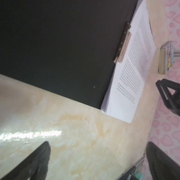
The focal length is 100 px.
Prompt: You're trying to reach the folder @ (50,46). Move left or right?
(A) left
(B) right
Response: A

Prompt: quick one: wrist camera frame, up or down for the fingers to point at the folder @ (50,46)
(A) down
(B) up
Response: B

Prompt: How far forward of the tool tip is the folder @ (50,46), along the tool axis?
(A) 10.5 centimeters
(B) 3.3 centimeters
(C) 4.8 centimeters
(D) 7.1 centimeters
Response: D

